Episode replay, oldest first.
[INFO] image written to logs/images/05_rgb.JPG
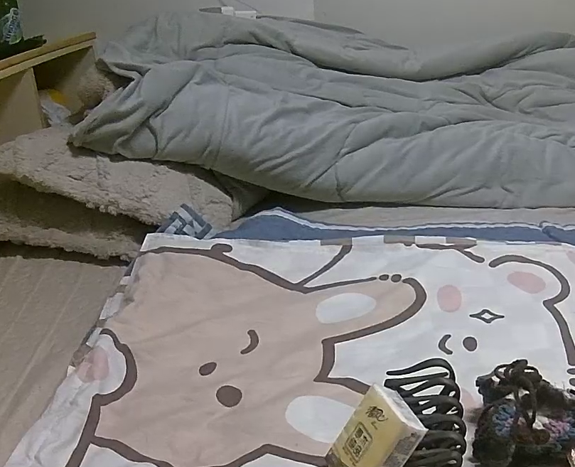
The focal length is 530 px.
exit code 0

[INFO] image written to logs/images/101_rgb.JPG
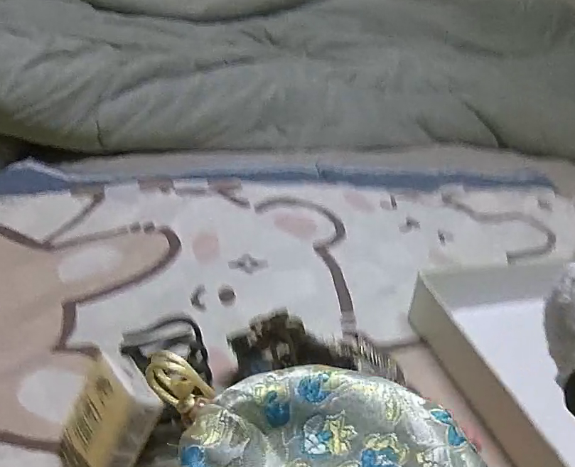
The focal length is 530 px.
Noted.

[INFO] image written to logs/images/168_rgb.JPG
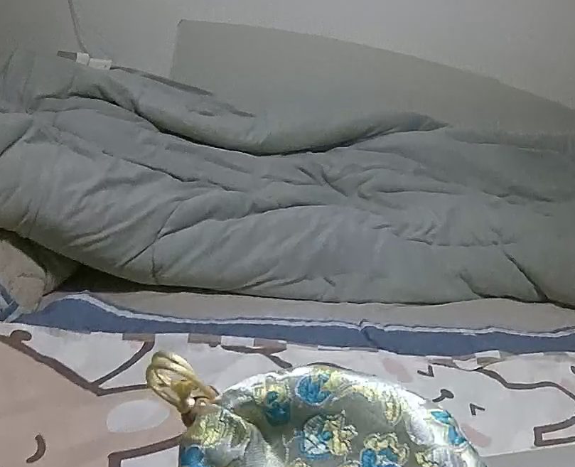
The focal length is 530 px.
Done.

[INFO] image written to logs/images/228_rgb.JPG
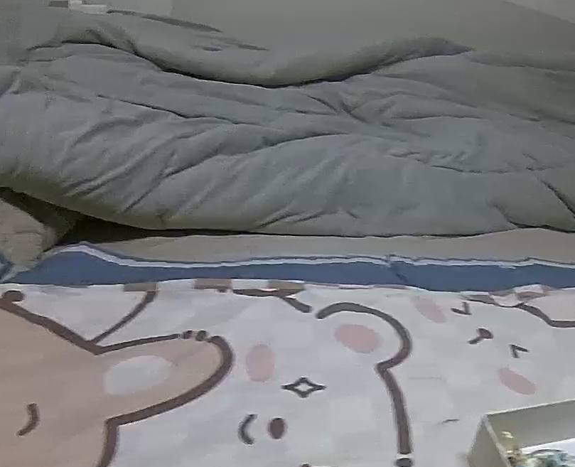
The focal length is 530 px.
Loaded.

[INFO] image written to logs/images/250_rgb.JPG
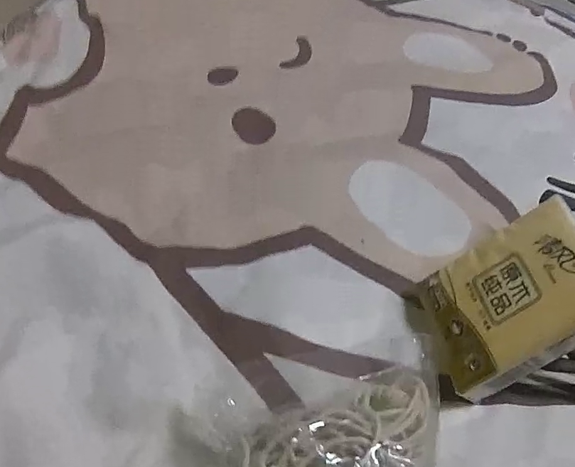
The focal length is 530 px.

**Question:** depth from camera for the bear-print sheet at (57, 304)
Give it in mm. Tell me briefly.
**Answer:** 199 mm.

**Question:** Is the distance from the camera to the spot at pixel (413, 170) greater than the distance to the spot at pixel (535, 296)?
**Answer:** Yep.

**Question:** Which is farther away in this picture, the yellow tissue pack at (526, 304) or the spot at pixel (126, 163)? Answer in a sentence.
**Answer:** The spot at pixel (126, 163) is deeper.

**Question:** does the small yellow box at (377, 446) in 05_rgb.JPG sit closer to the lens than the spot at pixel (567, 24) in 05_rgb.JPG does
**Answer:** Yep.

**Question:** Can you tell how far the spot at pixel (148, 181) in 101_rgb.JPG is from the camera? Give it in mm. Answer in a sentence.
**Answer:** I'd say 621 mm.

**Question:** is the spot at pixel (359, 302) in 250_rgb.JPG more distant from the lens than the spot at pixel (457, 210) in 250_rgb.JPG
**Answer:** Nope.

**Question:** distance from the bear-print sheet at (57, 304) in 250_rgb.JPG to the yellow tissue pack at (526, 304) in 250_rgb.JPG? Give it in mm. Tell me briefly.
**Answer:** approx 183 mm

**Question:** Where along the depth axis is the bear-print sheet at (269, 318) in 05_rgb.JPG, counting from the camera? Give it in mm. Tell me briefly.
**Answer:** 577 mm.

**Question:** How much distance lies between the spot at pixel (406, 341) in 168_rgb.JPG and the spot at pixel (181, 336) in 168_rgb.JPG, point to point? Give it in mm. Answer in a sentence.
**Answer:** I get 319 mm.

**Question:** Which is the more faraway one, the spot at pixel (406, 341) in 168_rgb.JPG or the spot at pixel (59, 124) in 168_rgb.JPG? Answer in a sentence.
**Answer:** The spot at pixel (59, 124) in 168_rgb.JPG is more distant.

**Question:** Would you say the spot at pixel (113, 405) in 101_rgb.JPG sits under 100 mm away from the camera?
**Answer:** Nope.

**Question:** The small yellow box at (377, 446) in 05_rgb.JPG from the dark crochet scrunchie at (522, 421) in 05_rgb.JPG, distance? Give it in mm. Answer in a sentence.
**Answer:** I'd say 115 mm.

